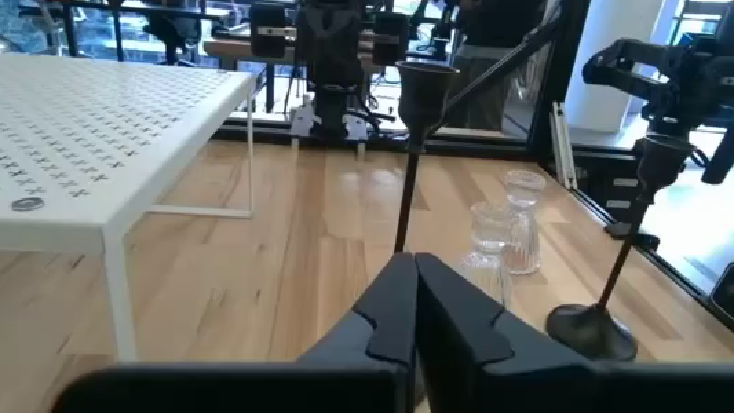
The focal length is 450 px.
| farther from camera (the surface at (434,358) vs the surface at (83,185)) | the surface at (83,185) |
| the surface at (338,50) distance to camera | 54.8 cm |
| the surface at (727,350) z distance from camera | 37.0 cm |
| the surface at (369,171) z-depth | 67.4 cm |
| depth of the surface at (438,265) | 9.5 cm |
